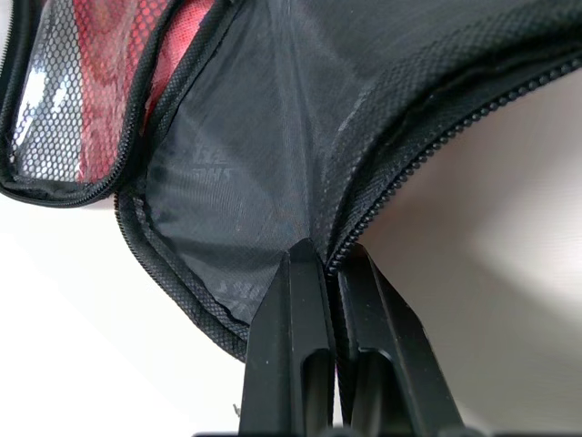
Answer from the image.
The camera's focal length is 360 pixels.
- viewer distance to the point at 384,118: 7 cm
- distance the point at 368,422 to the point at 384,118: 5 cm
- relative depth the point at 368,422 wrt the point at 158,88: -9 cm
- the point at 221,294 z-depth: 12 cm
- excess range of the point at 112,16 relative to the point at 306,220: 6 cm
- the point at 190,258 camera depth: 13 cm
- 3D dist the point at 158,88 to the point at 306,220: 9 cm
